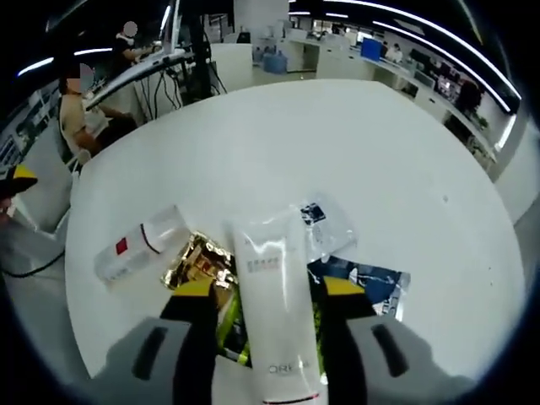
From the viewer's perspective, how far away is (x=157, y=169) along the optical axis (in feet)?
0.704

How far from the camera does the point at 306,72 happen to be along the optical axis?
2.835 metres

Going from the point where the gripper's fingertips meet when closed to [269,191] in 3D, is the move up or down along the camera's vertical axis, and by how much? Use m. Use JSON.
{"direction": "up", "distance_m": 0.066}

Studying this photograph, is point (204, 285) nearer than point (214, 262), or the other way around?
point (204, 285)

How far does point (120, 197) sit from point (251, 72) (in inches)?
77.35

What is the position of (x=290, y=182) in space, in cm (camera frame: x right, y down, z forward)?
(2.5, -2.1, 19.9)

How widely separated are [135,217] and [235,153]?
0.511 feet

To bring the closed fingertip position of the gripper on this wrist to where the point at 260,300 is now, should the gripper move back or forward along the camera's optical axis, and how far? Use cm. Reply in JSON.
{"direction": "back", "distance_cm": 2.3}

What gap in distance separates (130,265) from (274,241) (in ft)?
0.463

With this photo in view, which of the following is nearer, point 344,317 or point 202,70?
point 344,317

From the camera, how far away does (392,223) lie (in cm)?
16.7

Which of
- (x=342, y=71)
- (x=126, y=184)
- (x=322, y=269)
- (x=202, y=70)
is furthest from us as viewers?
(x=342, y=71)

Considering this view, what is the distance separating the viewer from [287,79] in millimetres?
2463

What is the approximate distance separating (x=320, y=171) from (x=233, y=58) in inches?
72.15

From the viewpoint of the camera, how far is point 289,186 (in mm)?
196

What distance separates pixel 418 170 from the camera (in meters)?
0.221

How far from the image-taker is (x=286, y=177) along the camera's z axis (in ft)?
0.665

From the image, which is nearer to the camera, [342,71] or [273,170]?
[273,170]

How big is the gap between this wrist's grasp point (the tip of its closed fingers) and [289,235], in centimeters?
3.0

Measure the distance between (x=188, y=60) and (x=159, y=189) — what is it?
376 millimetres

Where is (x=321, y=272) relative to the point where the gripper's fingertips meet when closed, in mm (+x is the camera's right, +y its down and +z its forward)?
(34, 5, 9)

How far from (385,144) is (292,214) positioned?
0.239 meters

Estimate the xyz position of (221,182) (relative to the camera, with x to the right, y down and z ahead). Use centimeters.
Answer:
(-5.4, -2.2, 19.8)

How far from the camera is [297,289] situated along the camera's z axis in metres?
0.108

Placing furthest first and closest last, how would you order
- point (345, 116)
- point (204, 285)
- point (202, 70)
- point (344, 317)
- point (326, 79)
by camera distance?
point (326, 79), point (202, 70), point (345, 116), point (204, 285), point (344, 317)

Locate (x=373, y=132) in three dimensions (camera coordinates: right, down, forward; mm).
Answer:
(199, -132, 275)

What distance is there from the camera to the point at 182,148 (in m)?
0.240
